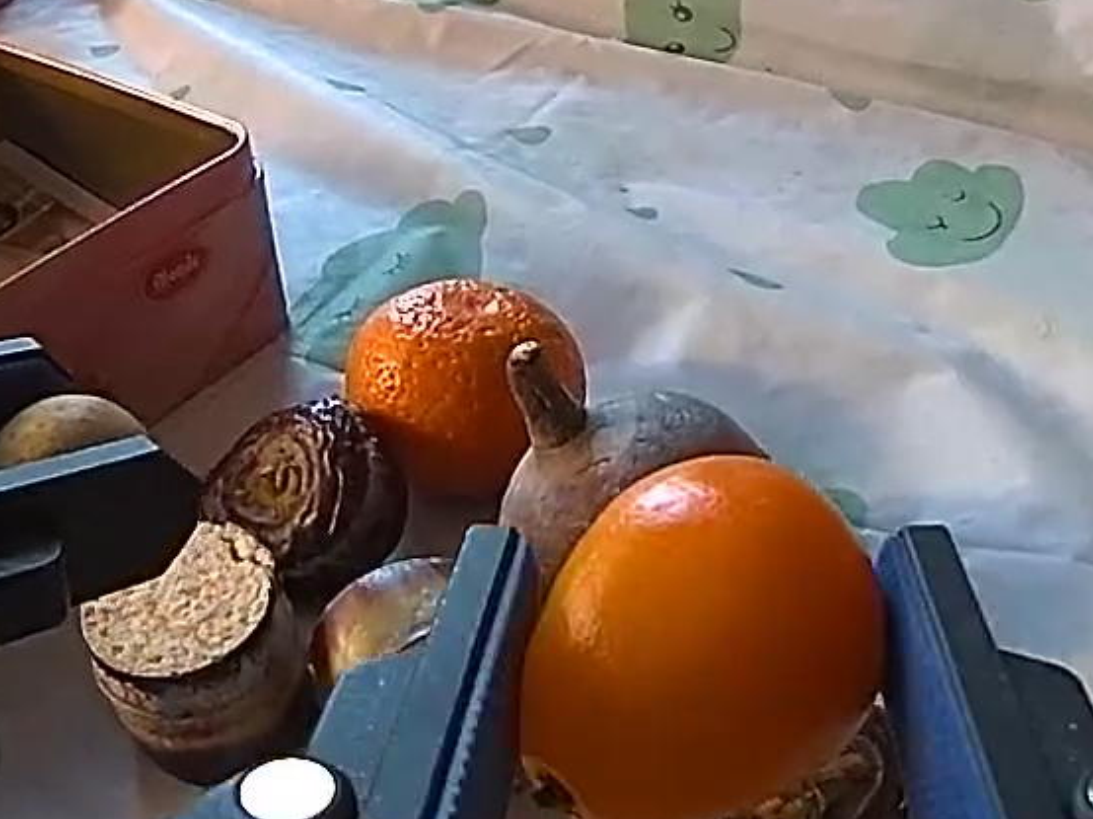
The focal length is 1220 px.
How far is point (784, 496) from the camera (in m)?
0.112
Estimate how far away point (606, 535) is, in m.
0.112
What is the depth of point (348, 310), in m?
0.279
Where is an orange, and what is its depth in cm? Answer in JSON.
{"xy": [709, 634], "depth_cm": 10.3}
